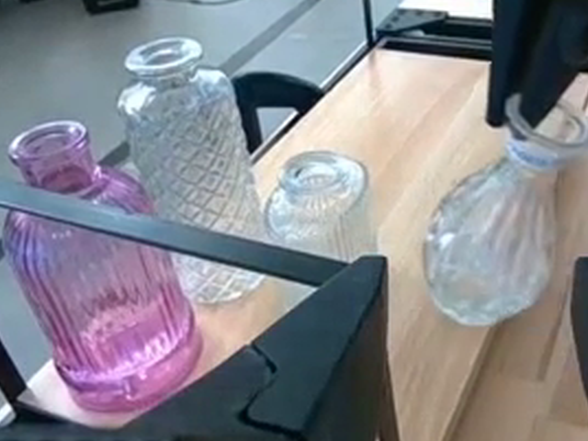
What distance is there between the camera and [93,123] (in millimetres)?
2580

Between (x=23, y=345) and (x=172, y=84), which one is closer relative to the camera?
(x=172, y=84)

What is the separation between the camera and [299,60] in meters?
2.77

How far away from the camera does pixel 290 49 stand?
112.59 inches

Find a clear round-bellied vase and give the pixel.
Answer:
(492, 240)

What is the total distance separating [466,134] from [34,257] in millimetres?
297

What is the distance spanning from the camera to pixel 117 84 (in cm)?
283.1

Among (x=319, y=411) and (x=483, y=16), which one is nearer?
(x=319, y=411)

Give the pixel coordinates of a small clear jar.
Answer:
(317, 205)

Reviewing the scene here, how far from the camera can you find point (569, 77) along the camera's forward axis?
26.6cm

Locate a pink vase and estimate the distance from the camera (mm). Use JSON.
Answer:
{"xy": [95, 281], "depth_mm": 318}

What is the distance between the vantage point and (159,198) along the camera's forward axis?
1.174 feet

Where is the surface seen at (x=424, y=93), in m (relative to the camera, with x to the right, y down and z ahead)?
(0.103, -0.101, 0.549)

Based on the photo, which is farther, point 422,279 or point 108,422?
point 422,279

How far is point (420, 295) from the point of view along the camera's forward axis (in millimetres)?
373

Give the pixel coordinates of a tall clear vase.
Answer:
[194, 161]

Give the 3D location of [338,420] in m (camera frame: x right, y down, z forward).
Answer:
(0.005, 0.019, 0.071)

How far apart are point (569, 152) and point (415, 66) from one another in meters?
0.34

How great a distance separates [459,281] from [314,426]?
0.837 feet

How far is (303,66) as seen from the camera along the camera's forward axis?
271.4 centimetres

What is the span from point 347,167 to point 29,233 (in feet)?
0.45
